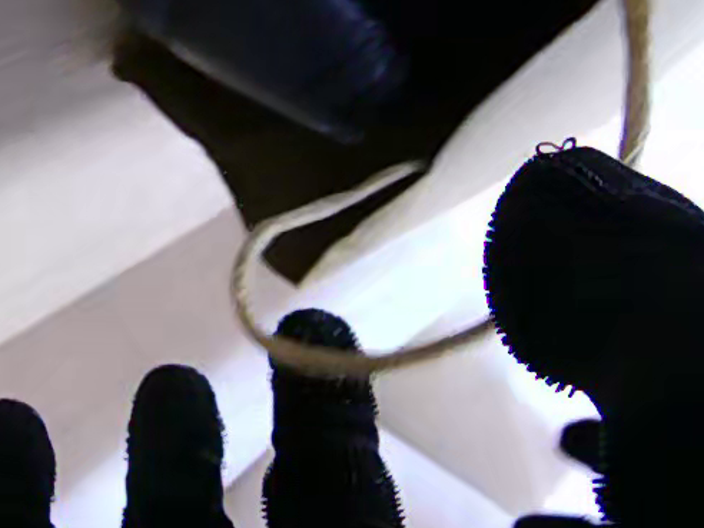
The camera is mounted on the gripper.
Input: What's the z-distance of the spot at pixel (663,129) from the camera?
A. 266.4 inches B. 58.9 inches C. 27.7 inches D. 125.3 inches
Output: C
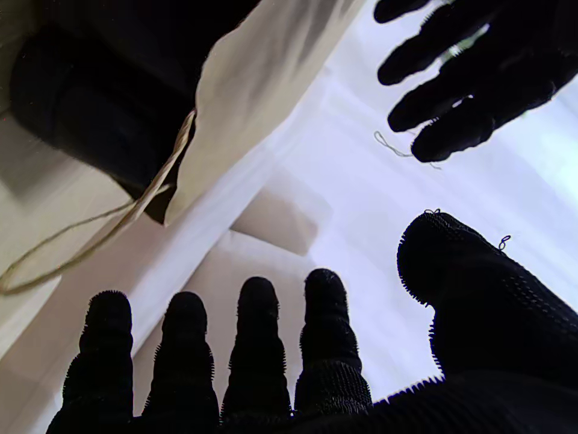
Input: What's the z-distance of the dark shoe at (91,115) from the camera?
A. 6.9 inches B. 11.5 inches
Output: A
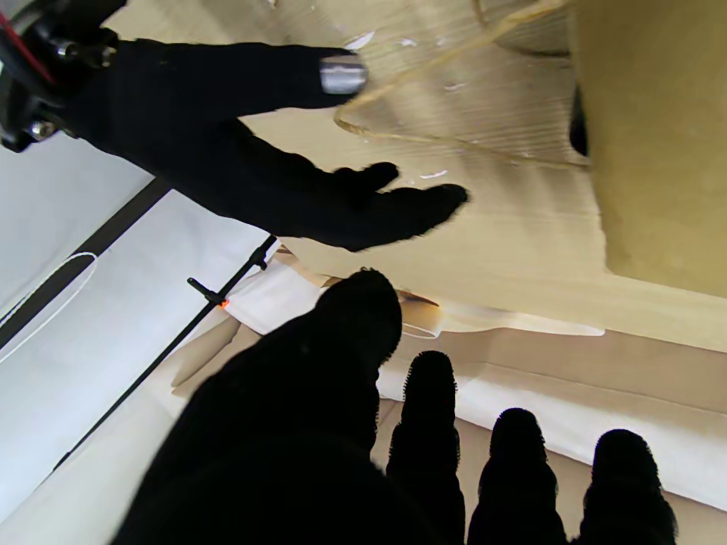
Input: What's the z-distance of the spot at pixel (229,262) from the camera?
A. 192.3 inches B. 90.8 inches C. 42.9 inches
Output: C
